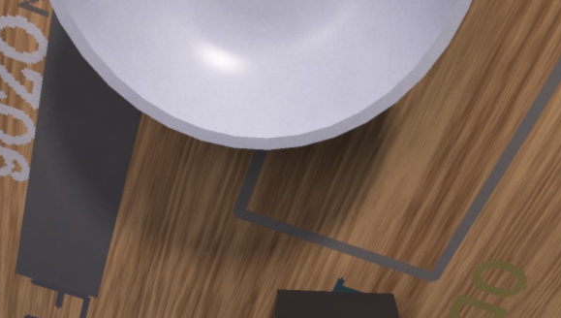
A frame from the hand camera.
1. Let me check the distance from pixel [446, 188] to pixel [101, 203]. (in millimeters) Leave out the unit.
108
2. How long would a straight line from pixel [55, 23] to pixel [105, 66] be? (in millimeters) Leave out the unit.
35
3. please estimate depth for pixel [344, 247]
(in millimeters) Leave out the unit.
158
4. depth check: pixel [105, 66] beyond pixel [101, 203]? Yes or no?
no
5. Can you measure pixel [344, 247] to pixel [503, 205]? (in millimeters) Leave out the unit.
51
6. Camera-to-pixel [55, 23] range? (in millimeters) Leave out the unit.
135
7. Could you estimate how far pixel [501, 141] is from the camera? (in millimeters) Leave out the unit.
142
